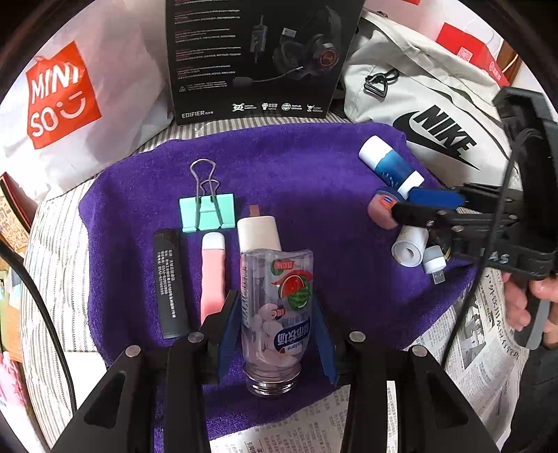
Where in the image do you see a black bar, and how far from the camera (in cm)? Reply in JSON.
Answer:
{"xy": [169, 282], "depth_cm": 12.9}

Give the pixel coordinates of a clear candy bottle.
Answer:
(275,278)

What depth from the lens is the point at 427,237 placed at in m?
0.158

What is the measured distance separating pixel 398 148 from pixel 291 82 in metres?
0.156

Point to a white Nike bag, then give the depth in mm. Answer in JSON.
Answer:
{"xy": [435, 129], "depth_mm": 195}

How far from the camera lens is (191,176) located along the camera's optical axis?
0.175 meters

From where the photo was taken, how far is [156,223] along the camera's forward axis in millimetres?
156

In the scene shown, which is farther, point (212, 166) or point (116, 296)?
point (212, 166)

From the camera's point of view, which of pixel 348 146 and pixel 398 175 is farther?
pixel 348 146

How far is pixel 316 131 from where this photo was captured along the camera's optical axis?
19.7 cm

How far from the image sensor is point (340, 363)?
0.067 m

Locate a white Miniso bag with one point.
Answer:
[62, 93]

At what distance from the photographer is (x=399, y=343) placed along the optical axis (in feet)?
0.418

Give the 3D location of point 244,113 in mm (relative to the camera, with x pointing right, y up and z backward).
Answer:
(-40, 167, -238)

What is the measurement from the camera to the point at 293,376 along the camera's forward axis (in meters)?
0.096

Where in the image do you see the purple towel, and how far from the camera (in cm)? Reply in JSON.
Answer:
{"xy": [314, 167], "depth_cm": 20.8}

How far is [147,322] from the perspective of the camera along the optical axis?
0.121m

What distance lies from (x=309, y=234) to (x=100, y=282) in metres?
0.160

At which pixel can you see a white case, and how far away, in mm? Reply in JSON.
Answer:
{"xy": [258, 231], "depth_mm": 136}

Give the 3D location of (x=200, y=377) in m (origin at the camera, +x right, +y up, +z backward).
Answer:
(-0.027, -0.049, -0.062)

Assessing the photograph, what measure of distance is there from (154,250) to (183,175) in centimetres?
7.4

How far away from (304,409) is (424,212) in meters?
0.168

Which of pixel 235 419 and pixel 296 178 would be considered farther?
pixel 296 178
